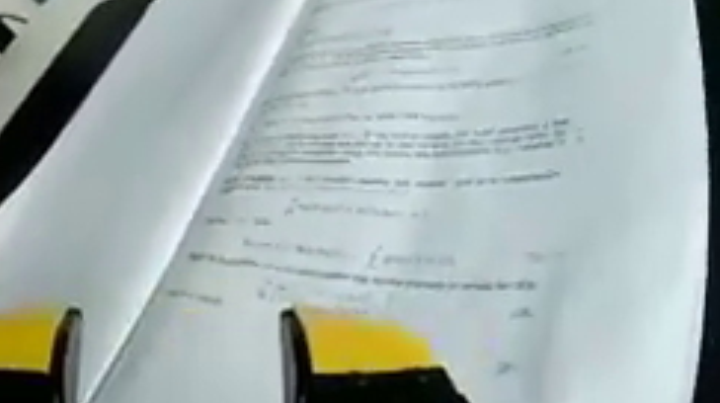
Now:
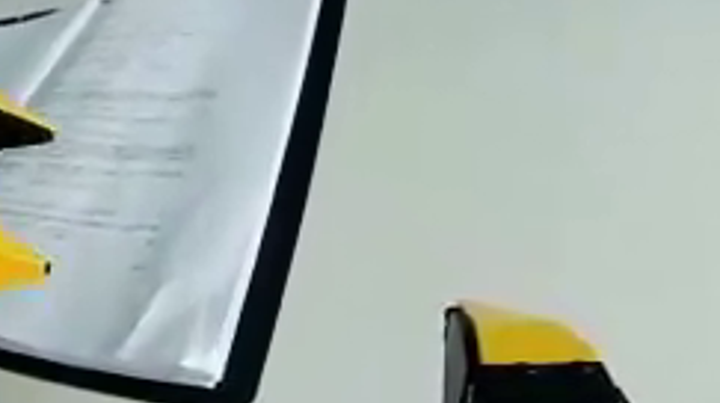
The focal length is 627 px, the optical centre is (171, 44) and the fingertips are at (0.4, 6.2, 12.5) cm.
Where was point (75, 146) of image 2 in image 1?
[363, 141]
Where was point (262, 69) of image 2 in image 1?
out of view
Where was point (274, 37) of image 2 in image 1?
out of view
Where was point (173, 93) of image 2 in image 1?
[501, 33]
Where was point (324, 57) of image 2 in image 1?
out of view
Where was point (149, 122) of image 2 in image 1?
[477, 88]
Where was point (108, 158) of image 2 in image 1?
[422, 157]
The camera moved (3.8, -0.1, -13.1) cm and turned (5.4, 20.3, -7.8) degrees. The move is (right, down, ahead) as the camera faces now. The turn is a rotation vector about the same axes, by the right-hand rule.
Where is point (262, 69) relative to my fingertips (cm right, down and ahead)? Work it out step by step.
In image 1: out of view, so can't triangulate
Estimated depth ≈ 35.0 cm
Right of the camera = (x − centre x) × depth ÷ focal length = (262 − 171) × 35.0 ÷ 627 = 5.1 cm
Down from the camera = (y − centre y) × depth ÷ focal length = (69 − 44) × 35.0 ÷ 627 = 1.4 cm
Offset = (right, down, depth) − fingertips = (5.1, 1.4, 35.0) − (0.4, 6.2, 12.5) = (4.7, -4.8, 22.5) cm
Is that point where the fingertips would close? no
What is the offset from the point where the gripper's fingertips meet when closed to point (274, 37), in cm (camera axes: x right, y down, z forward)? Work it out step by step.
In image 1: out of view, so can't triangulate
Estimated depth ≈ 37.4 cm
Right of the camera = (x − centre x) × depth ÷ focal length = (274 − 171) × 37.4 ÷ 627 = 6.1 cm
Down from the camera = (y − centre y) × depth ÷ focal length = (37 − 44) × 37.4 ÷ 627 = -0.4 cm
Offset = (right, down, depth) − fingertips = (6.1, -0.4, 37.4) − (0.4, 6.2, 12.5) = (5.7, -6.6, 24.9) cm
Is that point where the fingertips would close? no
